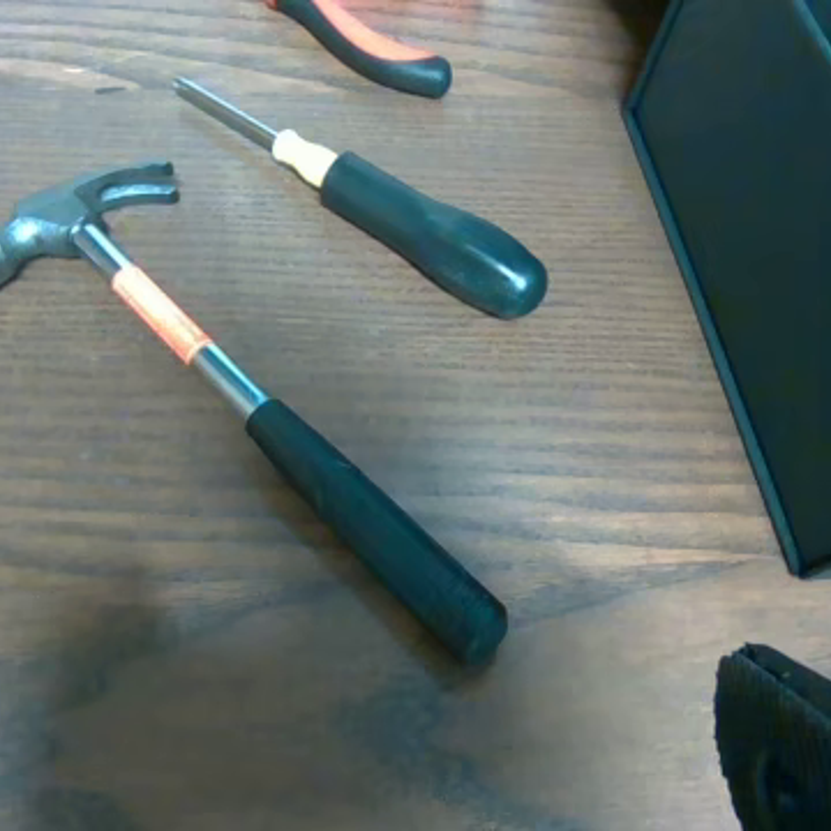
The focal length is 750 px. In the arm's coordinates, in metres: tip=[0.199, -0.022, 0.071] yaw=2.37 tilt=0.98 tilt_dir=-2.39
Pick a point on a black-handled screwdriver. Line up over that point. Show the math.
Black-handled screwdriver: at (472, 257)
Where the gripper would land: (325, 752)
Offset right in the picture ≈ 0.037 m
Offset up in the picture ≈ 0.131 m
Picture right, in the arm's axes = (cos(yaw), sin(yaw)) = (cos(2.37), sin(2.37)) = (-0.717, 0.697)
Picture up, in the arm's axes = (-sin(yaw), cos(yaw)) = (-0.697, -0.717)
Move = offset right * picture right + offset up * picture up = 0.037 * (-0.717, 0.697) + 0.131 * (-0.697, -0.717) = (-0.118, -0.068) m
Goal = tip + move = (0.199, -0.022) + (-0.118, -0.068) = (0.081, -0.090) m
Distance to move = sqrt((-0.118)^2 + (-0.068)^2) = 0.136 m
Lined up to begin with (within 0.02 m)? 0.136 >= 0.02, so no
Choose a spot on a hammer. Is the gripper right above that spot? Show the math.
Hammer: at (56, 229)
Where the gripper would land: (325, 752)
Offset right in the picture ≈ -0.082 m
Offset up in the picture ≈ 0.136 m
Picture right, in the arm's axes = (cos(yaw), sin(yaw)) = (cos(2.37), sin(2.37)) = (-0.717, 0.697)
Picture up, in the arm's axes = (-sin(yaw), cos(yaw)) = (-0.697, -0.717)
Move = offset right * picture right + offset up * picture up = -0.082 * (-0.717, 0.697) + 0.136 * (-0.697, -0.717) = (-0.036, -0.155) m
Goal = tip + move = (0.199, -0.022) + (-0.036, -0.155) = (0.163, -0.177) m
Distance to move = sqrt((-0.036)^2 + (-0.155)^2) = 0.159 m
Lined up (within 0.02 m)? 0.159 >= 0.02, so no
